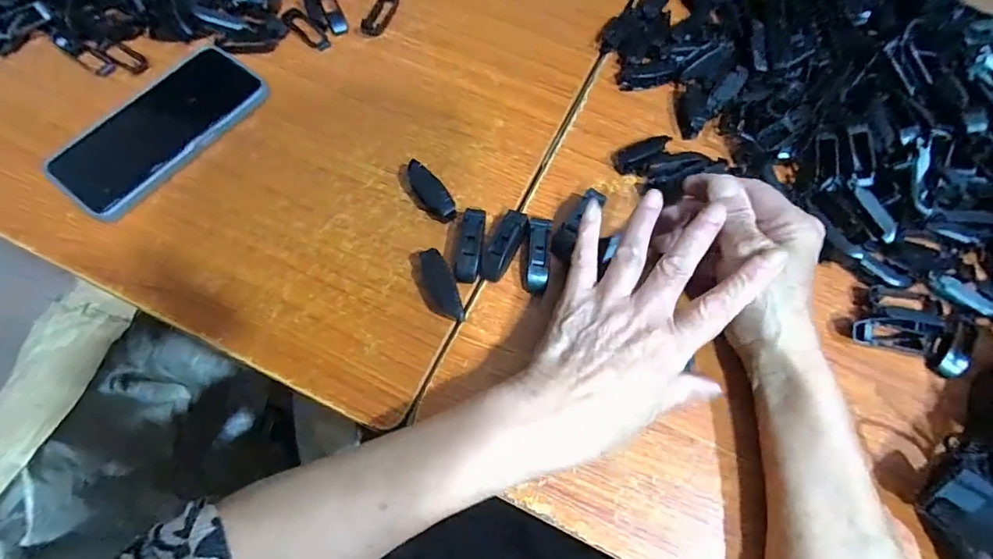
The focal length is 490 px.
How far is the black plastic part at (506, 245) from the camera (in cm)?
35.5
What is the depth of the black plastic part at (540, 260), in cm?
35.3
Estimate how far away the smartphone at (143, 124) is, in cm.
38.8
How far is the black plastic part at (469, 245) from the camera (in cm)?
35.5
